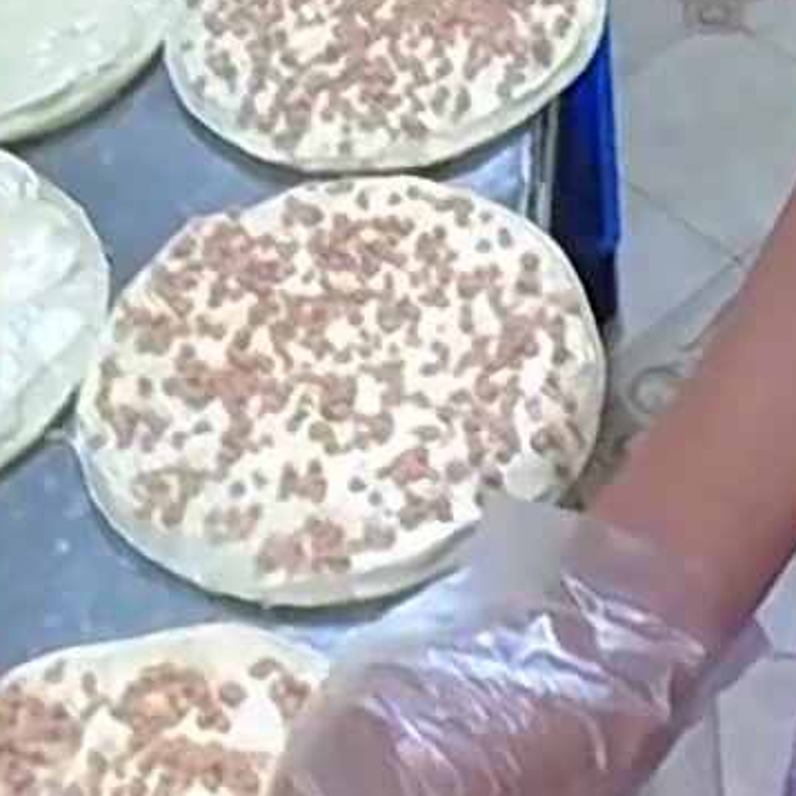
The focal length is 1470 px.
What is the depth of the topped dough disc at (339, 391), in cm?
56.2
